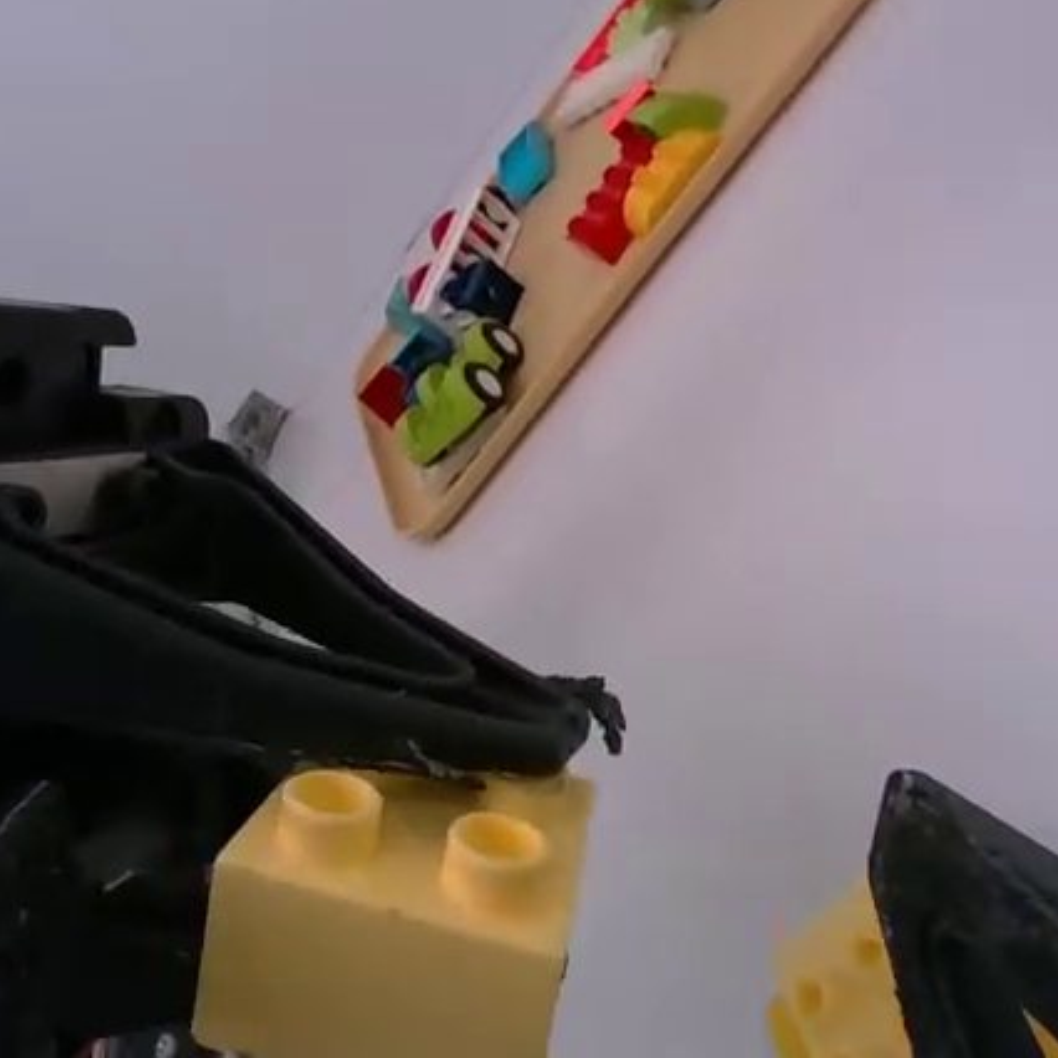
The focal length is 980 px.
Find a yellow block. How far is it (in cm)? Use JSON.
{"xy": [381, 959], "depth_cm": 8.6}
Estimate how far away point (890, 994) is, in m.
0.19
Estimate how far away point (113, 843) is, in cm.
10.3
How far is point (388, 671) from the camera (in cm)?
11.0
